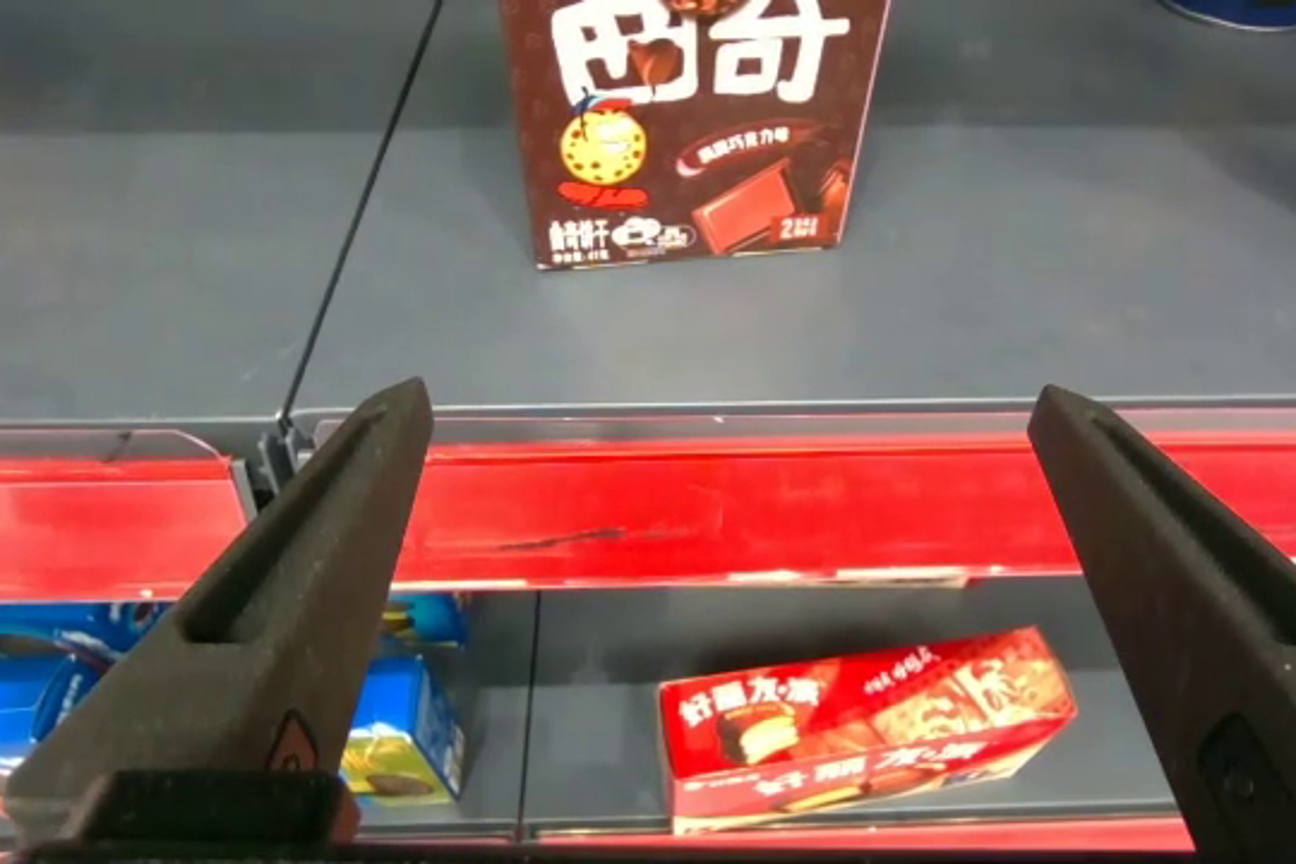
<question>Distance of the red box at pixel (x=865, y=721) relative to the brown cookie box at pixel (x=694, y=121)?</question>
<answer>As the crow flies, the brown cookie box at pixel (x=694, y=121) to the red box at pixel (x=865, y=721) is 38 centimetres.</answer>
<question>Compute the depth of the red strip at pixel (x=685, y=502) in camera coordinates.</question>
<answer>The red strip at pixel (x=685, y=502) sits 21 centimetres from the camera.</answer>
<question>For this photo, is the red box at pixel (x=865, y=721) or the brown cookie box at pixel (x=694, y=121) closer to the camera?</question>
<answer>Comparing how far the red box at pixel (x=865, y=721) and the brown cookie box at pixel (x=694, y=121) are from the camera, the nearer is the brown cookie box.</answer>
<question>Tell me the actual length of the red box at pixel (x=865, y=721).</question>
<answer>The real-world length of the red box at pixel (x=865, y=721) comes to approximately 24 centimetres.</answer>
